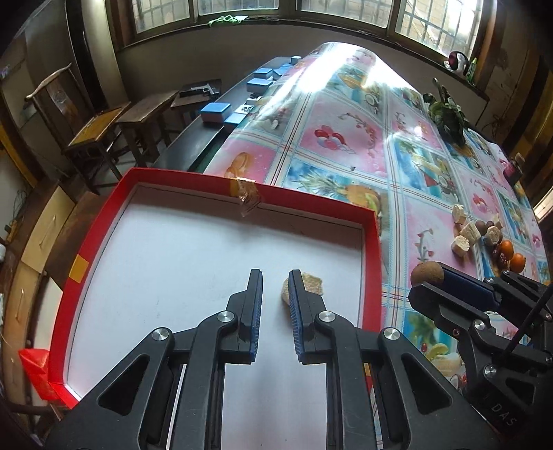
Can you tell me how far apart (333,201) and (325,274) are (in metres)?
0.065

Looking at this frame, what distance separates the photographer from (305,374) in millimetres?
128

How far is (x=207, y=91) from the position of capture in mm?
925

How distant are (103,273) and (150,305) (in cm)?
6.7

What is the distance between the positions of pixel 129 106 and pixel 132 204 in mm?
1308

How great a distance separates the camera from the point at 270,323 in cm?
14.8

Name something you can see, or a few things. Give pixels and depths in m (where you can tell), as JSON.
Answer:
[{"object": "red tray", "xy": [299, 199], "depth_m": 0.193}, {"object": "leafy green vegetable", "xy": [448, 118]}, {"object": "flowered plastic cloth", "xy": [346, 138], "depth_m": 0.275}, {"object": "pale cut chunk", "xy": [311, 282], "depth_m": 0.150}]

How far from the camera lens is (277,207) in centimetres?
20.3

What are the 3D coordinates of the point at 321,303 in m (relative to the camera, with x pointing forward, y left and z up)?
(0.087, -0.021, -0.034)

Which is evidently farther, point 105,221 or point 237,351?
point 105,221

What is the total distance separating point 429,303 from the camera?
0.295ft

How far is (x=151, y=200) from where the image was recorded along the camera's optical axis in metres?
0.202

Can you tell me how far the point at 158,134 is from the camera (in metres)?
1.306

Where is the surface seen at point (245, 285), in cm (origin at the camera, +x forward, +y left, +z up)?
(16.4, 2.3, -4.7)

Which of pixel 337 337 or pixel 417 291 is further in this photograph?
pixel 417 291

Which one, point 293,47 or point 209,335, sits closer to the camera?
point 209,335

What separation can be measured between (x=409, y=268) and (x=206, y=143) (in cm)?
29.0

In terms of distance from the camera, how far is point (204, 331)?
0.067 metres
